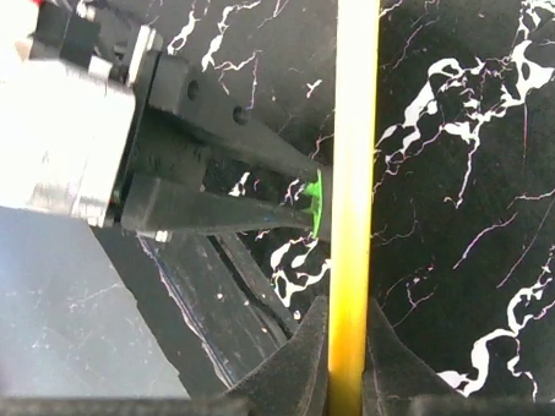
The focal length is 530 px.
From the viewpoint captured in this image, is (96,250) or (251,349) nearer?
(251,349)

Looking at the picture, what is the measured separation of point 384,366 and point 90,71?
0.126 m

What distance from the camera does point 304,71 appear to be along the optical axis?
1.263 feet

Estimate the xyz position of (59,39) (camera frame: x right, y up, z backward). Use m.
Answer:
(-0.058, 0.045, -0.156)

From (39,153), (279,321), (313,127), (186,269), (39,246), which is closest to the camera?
(39,153)

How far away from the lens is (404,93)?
33.7cm

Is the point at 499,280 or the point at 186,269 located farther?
the point at 186,269

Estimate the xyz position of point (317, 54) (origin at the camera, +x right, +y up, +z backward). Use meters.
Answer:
(0.030, 0.107, -0.377)

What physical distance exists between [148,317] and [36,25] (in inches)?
15.56

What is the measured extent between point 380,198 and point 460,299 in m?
0.085

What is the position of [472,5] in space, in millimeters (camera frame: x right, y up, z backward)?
(115, 120, -306)

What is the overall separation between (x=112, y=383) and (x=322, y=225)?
391mm

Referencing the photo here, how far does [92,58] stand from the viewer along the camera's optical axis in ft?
0.553

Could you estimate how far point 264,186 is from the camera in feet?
1.368

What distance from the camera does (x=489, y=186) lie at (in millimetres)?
307

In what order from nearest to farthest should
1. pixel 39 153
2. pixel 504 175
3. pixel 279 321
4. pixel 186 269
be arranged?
pixel 39 153 → pixel 504 175 → pixel 279 321 → pixel 186 269

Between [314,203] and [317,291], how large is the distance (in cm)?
13.0

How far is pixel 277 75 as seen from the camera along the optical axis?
401 mm

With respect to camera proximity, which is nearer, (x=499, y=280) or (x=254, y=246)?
(x=499, y=280)

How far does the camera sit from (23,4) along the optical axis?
0.509 ft

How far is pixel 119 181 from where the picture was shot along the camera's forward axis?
0.691ft

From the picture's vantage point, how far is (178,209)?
226 mm

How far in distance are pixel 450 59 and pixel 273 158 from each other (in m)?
0.138
